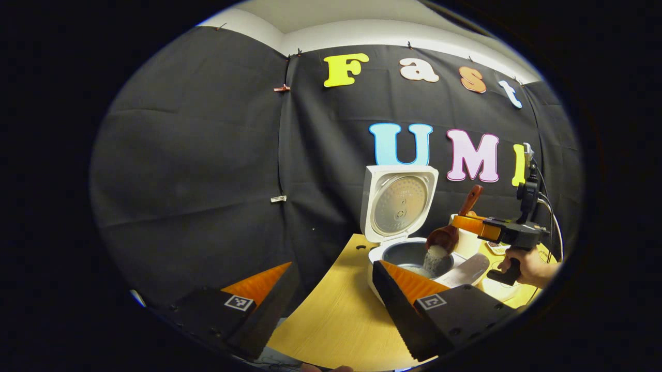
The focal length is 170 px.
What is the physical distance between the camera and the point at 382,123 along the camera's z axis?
76.9cm

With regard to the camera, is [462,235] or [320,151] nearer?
[462,235]

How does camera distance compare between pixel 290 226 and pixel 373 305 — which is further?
pixel 290 226

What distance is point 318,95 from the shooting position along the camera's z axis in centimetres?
83.4

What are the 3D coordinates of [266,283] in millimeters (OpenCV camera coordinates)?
(-48, 81, 97)

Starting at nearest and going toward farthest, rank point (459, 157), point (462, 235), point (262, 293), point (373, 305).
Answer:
point (262, 293) → point (373, 305) → point (462, 235) → point (459, 157)

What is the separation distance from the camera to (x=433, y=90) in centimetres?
63.7

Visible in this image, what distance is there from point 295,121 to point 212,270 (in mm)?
982

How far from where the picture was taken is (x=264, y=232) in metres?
0.79

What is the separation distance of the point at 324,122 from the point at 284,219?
677mm

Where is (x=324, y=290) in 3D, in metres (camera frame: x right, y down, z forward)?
(-0.024, 0.367, 0.432)

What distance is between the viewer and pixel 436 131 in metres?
0.69

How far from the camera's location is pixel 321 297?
397 millimetres

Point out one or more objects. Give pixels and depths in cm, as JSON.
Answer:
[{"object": "wooden spoon", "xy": [449, 233], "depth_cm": 34.3}, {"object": "open rice cooker", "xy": [413, 253], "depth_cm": 46.4}]

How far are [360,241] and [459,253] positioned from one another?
19.33 inches

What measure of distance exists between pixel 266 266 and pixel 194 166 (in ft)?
2.24

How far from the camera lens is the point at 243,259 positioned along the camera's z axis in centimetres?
65.4

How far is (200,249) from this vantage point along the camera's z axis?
463 millimetres
